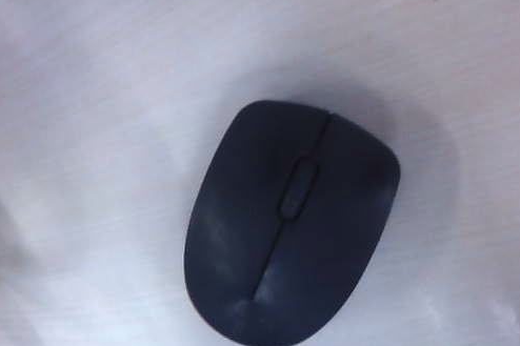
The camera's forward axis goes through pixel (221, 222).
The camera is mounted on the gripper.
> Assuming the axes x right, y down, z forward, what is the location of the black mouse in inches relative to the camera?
[0.9, -0.3, 5.9]
